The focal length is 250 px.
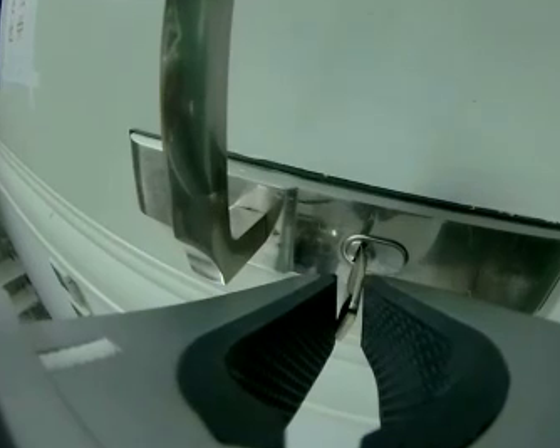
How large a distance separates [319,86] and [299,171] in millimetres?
50

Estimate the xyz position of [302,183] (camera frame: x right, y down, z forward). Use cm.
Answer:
(1.2, -2.2, 14.3)

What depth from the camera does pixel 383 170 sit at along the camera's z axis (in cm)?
12.2

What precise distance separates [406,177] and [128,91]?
20.1 cm

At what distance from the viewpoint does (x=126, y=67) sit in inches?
6.26

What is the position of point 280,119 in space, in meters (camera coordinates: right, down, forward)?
(-0.001, -0.056, 0.133)

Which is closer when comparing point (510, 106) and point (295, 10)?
point (510, 106)

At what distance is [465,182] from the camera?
0.347 ft

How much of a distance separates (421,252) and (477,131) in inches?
2.91

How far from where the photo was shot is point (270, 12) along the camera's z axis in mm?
104

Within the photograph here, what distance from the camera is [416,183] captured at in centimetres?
11.8

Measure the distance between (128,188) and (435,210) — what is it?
238 mm

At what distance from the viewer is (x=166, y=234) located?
0.722ft

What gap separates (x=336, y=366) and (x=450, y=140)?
0.197 meters

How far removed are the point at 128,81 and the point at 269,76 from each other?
118 mm

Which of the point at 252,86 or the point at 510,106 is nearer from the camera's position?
the point at 510,106

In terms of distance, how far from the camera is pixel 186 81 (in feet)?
0.325

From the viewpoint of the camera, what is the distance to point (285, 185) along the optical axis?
0.145 meters

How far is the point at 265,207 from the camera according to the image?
15.6 centimetres

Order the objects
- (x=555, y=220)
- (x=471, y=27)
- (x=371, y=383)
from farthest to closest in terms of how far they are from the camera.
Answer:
(x=371, y=383) → (x=555, y=220) → (x=471, y=27)

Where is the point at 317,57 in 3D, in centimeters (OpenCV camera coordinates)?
(1.5, -8.1, 10.7)

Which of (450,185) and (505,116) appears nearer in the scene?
(505,116)

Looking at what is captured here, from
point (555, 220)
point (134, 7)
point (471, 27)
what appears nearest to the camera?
point (471, 27)
